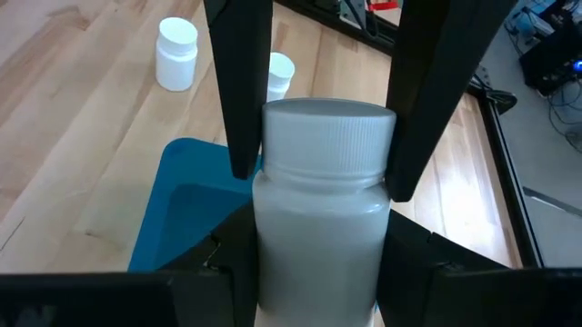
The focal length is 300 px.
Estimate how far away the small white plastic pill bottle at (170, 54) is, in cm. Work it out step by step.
True size ≈ 3.9 cm
Edge pixels: (156, 54), (196, 54)
Size in the image = 196 - 156 = 40 px
Distance from the camera = focal length * true size / size in the image = 300 * 3.9 / 40 = 29.2 cm
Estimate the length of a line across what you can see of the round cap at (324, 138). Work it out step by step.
True size ≈ 3.1 cm
Edge pixels: (263, 136), (390, 141)
Size in the image = sqrt((390 - 263)^2 + (141 - 136)^2) = 127 px
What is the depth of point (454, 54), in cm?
6.3
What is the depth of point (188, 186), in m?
0.29
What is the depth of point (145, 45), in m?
0.35
